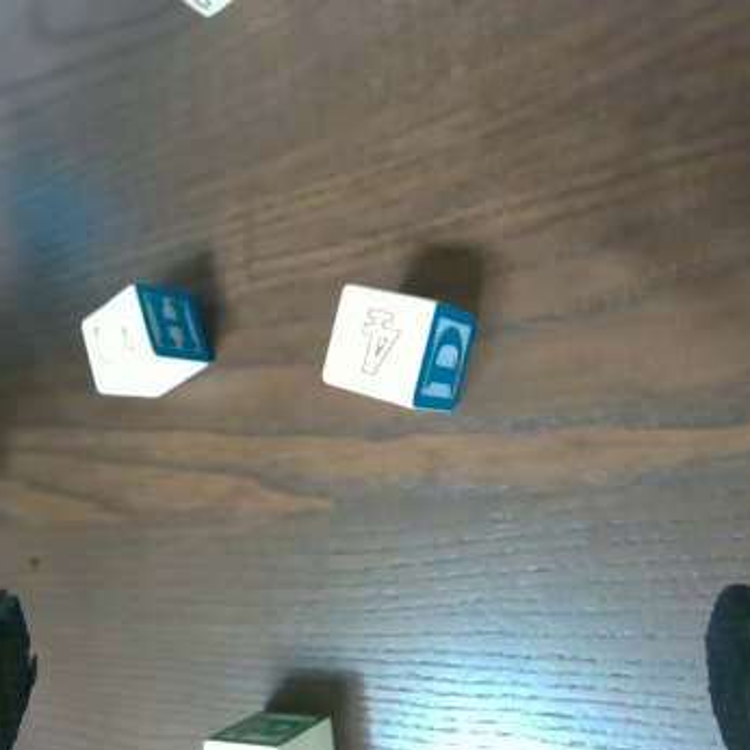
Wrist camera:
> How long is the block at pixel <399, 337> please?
roughly 4.1 cm
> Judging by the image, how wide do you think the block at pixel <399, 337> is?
roughly 2.9 cm
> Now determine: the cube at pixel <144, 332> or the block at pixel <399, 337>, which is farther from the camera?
the cube
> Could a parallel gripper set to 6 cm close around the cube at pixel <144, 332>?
yep
